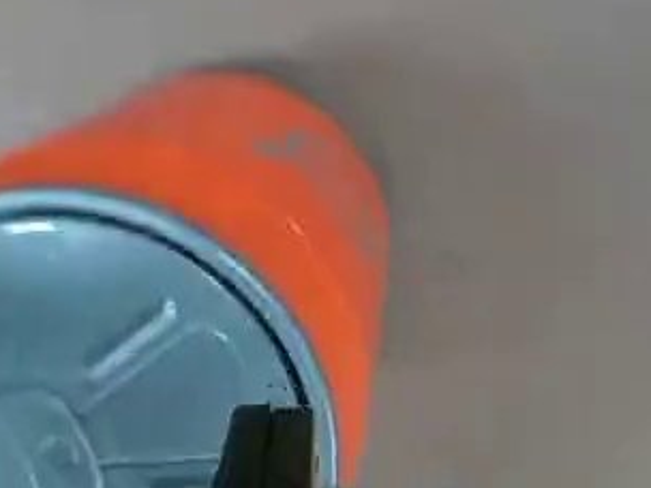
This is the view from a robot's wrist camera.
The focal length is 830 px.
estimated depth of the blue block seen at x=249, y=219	no blue block in this image
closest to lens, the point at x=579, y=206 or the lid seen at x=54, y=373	the lid seen at x=54, y=373
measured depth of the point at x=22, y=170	0.242 m
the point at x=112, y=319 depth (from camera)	0.243 m
